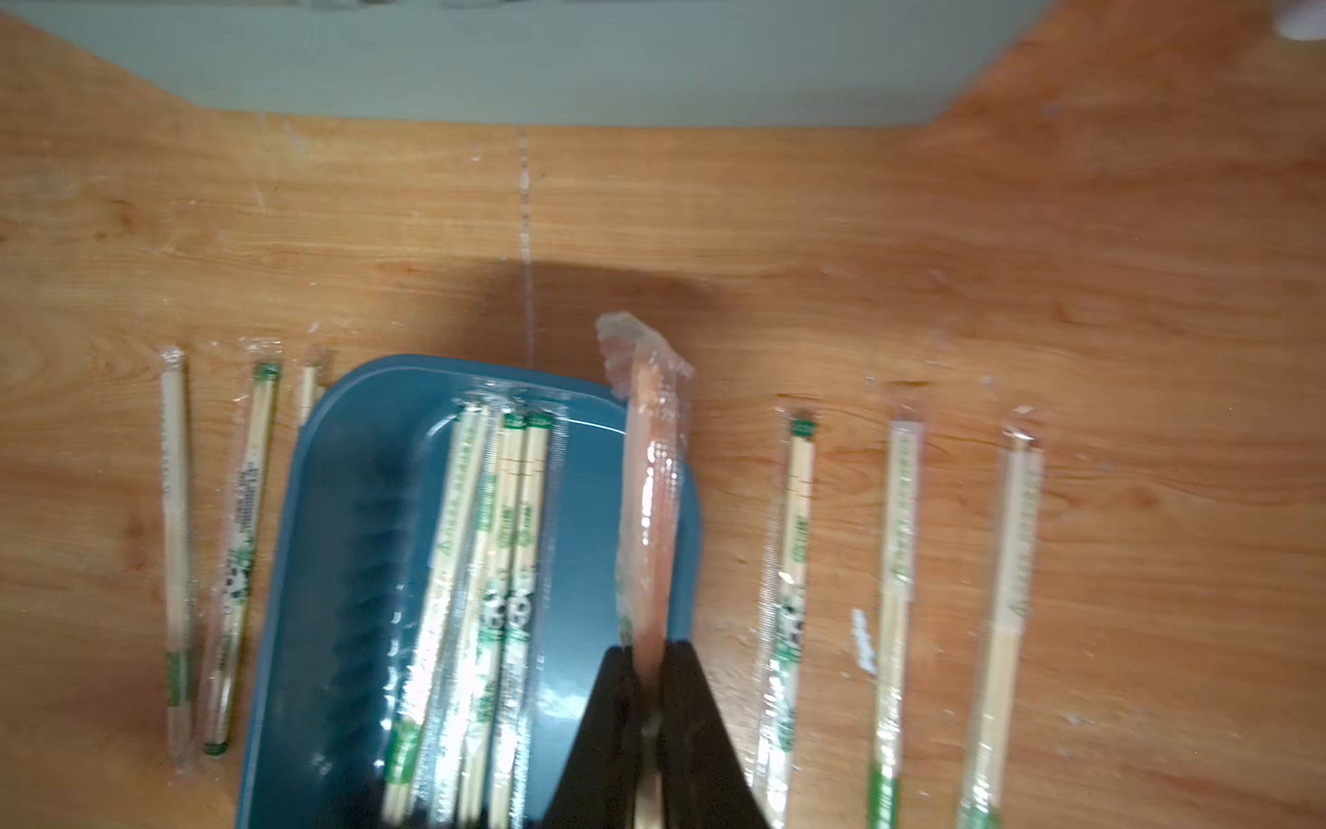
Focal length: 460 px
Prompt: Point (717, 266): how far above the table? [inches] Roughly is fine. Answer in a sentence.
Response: It's 0 inches up.

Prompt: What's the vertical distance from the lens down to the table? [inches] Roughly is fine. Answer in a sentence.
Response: It's 9 inches up.

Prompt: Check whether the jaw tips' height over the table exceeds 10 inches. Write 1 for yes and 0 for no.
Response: 0

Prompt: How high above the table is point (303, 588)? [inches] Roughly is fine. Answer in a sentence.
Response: Its height is 2 inches.

